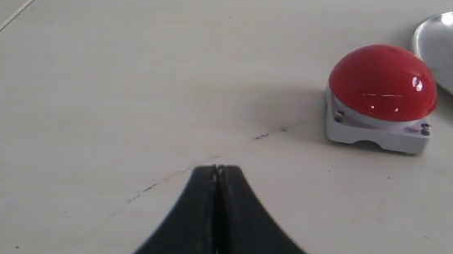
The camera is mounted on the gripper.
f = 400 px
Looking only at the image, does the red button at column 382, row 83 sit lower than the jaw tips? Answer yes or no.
no

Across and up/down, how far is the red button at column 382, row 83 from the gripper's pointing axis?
right 5.5 inches, then down 1.7 inches

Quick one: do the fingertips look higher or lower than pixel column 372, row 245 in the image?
higher

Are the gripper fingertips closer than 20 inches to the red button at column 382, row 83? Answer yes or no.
yes

